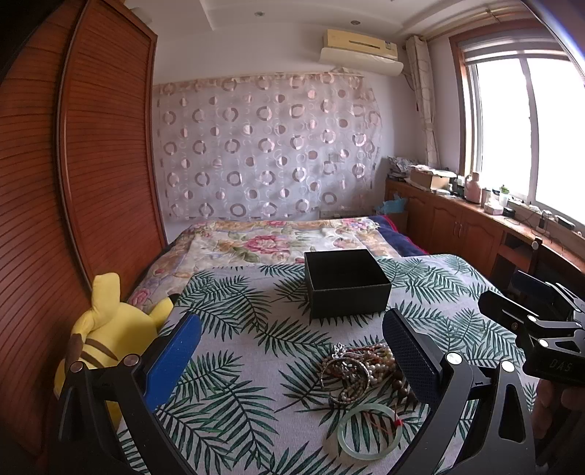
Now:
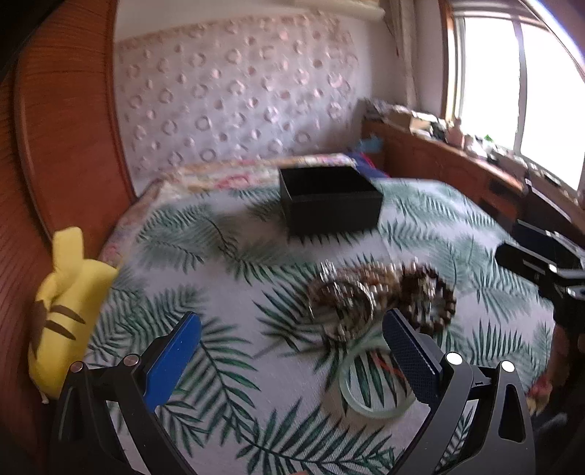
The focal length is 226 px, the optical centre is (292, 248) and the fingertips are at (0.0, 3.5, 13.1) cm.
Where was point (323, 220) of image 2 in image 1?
[338, 305]
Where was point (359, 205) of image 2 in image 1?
[369, 293]
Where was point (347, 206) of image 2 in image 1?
[360, 296]
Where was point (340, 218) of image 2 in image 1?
[353, 304]
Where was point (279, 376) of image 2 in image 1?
[293, 426]
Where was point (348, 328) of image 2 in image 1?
[349, 395]
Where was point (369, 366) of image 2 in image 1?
[361, 423]
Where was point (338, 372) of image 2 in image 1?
[337, 426]
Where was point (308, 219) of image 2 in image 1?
[326, 304]
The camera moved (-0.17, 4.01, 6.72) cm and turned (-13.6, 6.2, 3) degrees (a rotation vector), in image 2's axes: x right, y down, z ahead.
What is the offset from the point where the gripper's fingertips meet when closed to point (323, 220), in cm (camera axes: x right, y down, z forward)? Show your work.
Match in image 1: (338, 305)
Lens distortion: too large to triangulate
Depth by eye ≈ 28.0 cm
Right of the camera = (x − centre x) × depth ÷ focal length = (323 − 292) × 28.0 ÷ 226 = 3.8 cm
Down from the camera = (y − centre y) × depth ÷ focal length = (220 − 248) × 28.0 ÷ 226 = -3.5 cm
From the fingertips = (right, down, depth) − fingertips = (3.8, -3.5, 28.0) − (0.0, 3.5, 13.1) = (3.8, -7.0, 14.9) cm
Would the fingertips close on that exact spot? no
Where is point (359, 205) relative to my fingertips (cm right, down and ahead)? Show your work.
Match in image 1: (369, 293)
Lens distortion: too large to triangulate
Depth by eye ≈ 27.5 cm
Right of the camera ≈ 8.5 cm
Down from the camera ≈ -5.6 cm
From the fingertips = (right, down, depth) − fingertips = (8.5, -5.6, 27.5) − (0.0, 3.5, 13.1) = (8.5, -9.1, 14.4) cm
Would the fingertips close on that exact spot? no
